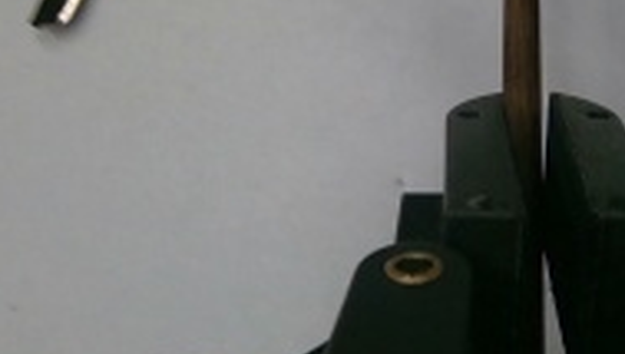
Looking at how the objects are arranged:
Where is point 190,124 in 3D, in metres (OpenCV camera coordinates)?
(-0.024, -0.011, 0.155)

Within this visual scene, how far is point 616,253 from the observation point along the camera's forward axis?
69 mm

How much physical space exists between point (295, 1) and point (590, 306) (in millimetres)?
105

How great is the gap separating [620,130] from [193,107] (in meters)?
0.095

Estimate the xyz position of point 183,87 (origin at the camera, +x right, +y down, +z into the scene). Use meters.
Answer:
(-0.026, -0.019, 0.158)

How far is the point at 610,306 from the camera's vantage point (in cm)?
7.0

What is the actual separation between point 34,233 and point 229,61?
2.00 inches

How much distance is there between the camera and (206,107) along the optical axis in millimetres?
155

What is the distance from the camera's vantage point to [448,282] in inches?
2.62

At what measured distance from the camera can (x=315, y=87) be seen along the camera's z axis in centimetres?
14.9

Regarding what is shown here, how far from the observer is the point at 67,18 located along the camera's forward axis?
0.172 m

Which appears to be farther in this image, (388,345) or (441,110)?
(441,110)

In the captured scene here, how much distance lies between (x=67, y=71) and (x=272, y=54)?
4.6cm

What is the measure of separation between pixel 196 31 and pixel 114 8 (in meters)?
0.022

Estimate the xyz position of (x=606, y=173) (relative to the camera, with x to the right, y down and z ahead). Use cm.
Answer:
(3.2, 0.0, 7.6)

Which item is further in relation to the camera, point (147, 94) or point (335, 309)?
point (147, 94)

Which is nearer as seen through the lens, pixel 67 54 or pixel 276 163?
pixel 276 163

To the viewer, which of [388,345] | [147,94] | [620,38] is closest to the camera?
[388,345]

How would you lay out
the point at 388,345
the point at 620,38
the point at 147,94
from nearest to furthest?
the point at 388,345
the point at 620,38
the point at 147,94

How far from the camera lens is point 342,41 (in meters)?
0.151

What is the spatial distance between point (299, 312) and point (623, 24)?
84mm

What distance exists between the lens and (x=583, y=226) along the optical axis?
0.073 m

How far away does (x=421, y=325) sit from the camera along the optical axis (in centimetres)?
6.1
